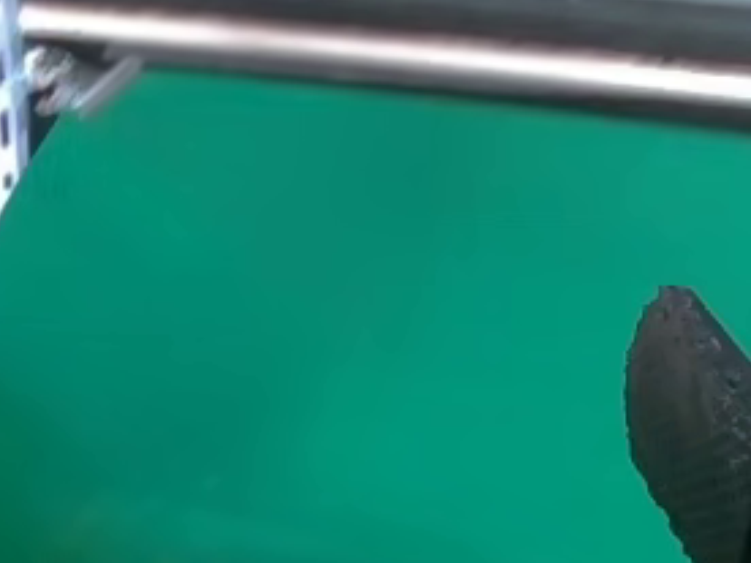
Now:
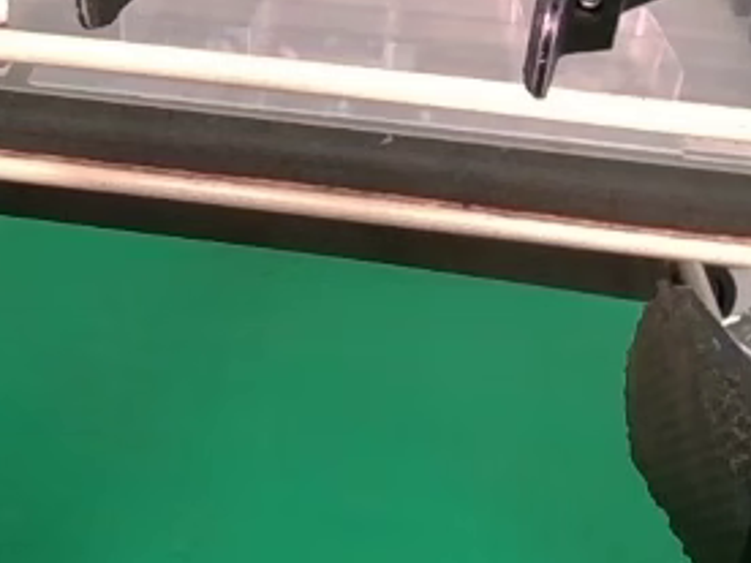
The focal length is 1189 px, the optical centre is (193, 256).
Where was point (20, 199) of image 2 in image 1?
[183, 60]
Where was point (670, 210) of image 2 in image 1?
out of view
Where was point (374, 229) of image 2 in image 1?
[556, 92]
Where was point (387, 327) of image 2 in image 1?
[605, 181]
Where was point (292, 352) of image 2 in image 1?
[503, 207]
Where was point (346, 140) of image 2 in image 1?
out of view
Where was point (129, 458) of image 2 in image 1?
[338, 315]
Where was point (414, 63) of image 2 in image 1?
out of view
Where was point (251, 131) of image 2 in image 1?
out of view
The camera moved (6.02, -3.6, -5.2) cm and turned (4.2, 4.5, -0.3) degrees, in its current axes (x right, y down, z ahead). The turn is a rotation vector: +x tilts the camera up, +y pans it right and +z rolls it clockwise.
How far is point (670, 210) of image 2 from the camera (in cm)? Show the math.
In image 1: out of view, so can't triangulate
Depth by eye ≈ 97.1 cm
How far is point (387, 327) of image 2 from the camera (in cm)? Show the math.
In image 1: (605, 181)
Lens distortion: small
With the camera's turn undone = (605, 181) rotated by (-4.2, -4.5, 0.3) degrees = (502, 271)
Disparity in x = 502 − 387 = 115 px
Pixels from centre = 502 − 193 = 309 px
Depth = (focal length × move right − pixels from centre × move ahead) / disparity = (1189 × 6.02 − 309 × (-5.2)) / 115 = (7157.78 − (-1606.8)) / 115 = 8764.58 / 115 = 76.2 cm
